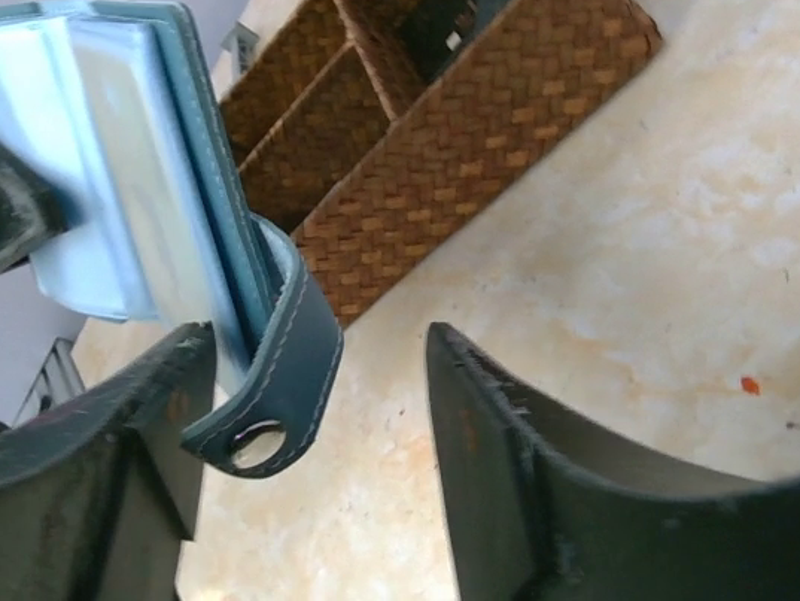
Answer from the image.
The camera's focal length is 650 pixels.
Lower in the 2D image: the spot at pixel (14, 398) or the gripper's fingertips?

the spot at pixel (14, 398)

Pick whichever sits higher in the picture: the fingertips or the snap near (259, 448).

the fingertips

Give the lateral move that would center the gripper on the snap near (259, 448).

11 mm to the left

